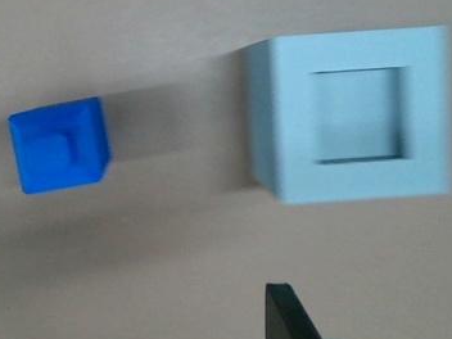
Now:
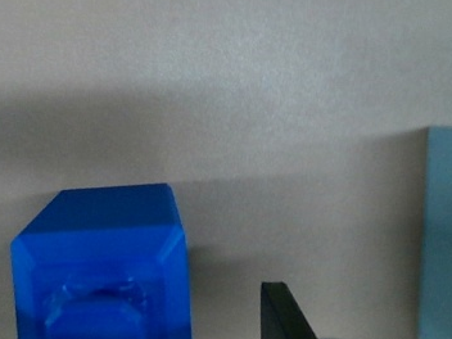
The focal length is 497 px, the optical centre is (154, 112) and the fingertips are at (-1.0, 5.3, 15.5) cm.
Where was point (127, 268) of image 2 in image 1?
[62, 122]
